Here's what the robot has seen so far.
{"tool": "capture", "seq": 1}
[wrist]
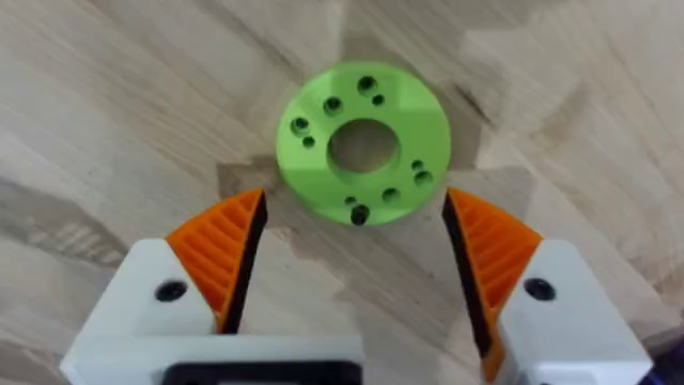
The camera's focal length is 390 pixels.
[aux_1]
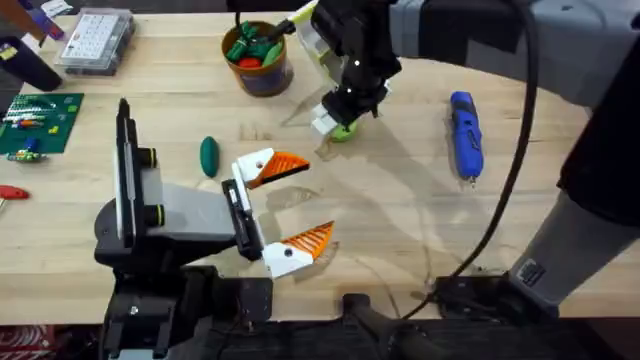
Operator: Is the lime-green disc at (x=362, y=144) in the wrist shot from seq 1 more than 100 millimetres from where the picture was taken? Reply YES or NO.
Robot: YES
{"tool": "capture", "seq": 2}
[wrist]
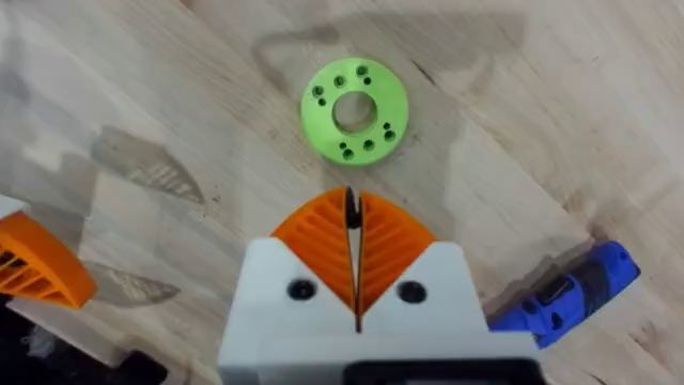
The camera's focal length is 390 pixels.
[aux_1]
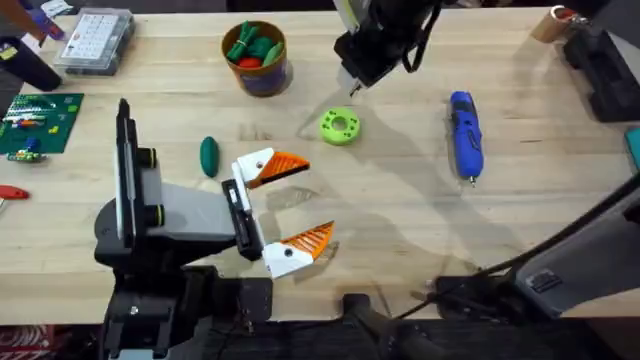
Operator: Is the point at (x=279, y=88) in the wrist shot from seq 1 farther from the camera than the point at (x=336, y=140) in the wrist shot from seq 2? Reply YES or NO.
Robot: NO
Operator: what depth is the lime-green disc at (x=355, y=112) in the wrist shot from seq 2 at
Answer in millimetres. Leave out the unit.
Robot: 333
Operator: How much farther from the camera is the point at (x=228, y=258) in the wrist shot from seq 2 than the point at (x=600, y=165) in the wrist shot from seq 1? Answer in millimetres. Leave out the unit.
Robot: 164
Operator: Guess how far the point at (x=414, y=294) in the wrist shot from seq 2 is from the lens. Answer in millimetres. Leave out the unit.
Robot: 117
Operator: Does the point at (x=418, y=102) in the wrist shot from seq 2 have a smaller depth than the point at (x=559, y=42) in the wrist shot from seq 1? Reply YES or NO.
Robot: NO
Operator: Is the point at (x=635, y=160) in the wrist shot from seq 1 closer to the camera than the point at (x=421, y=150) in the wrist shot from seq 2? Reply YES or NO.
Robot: YES
